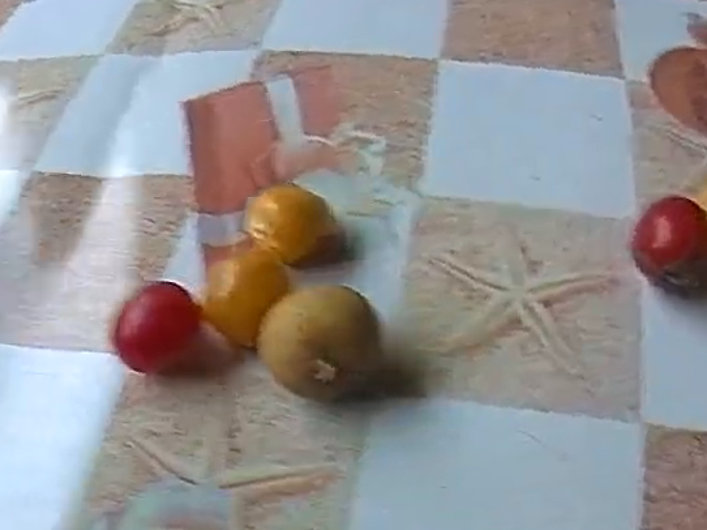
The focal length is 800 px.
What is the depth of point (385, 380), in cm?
19.1
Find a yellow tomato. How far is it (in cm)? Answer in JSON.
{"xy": [241, 285], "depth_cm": 19.1}
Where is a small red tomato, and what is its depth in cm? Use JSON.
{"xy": [155, 327], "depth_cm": 18.9}
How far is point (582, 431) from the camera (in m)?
0.175
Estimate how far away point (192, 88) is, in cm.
26.5
